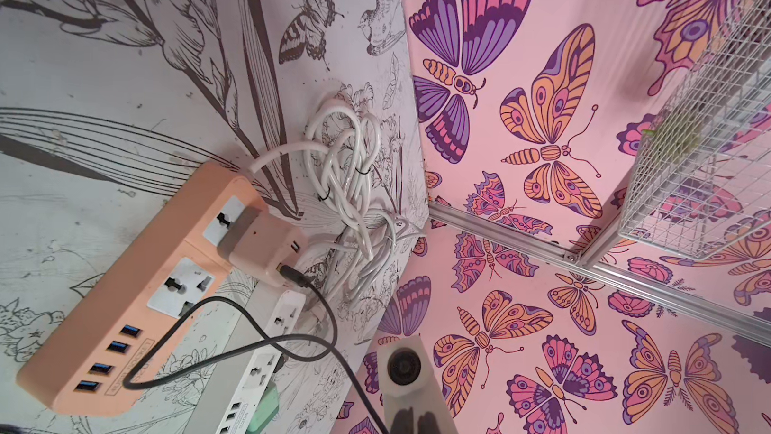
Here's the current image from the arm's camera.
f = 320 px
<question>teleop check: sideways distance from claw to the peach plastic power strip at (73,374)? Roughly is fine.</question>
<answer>Best guess: 18 centimetres to the left.</answer>
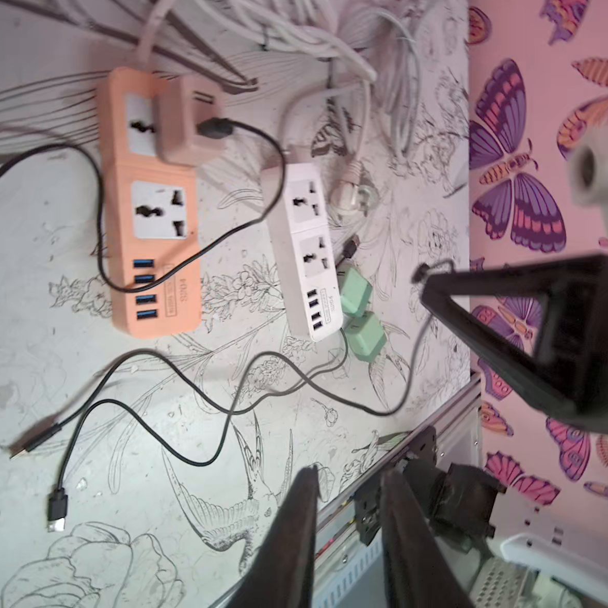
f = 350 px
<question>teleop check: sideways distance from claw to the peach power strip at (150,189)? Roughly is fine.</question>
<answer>Best guess: 13 centimetres to the left.</answer>
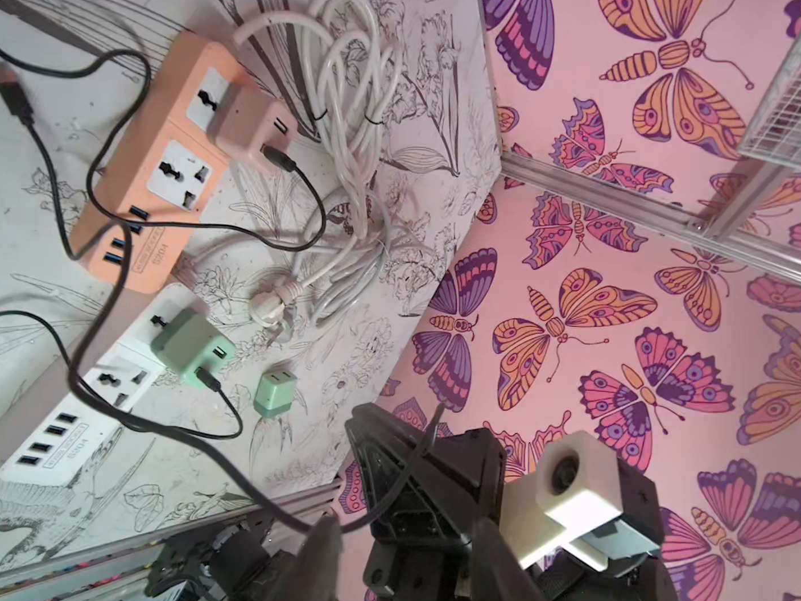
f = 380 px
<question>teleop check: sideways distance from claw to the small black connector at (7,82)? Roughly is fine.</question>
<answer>Best guess: 20 centimetres to the left.</answer>
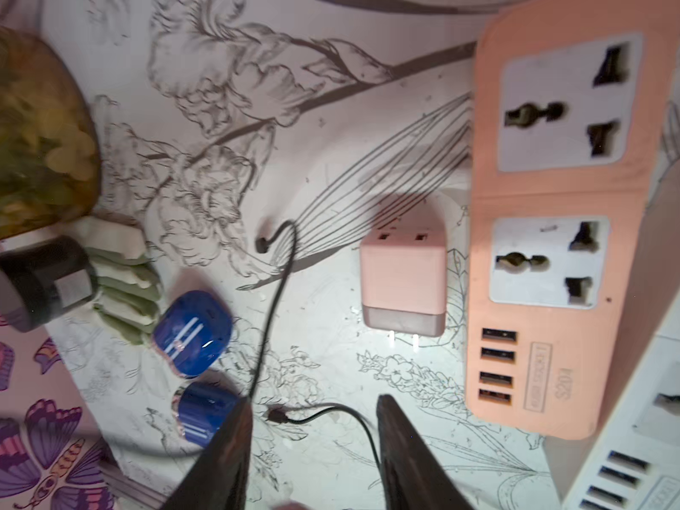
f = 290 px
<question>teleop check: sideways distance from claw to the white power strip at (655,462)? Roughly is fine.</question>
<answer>Best guess: 14 centimetres to the right.</answer>
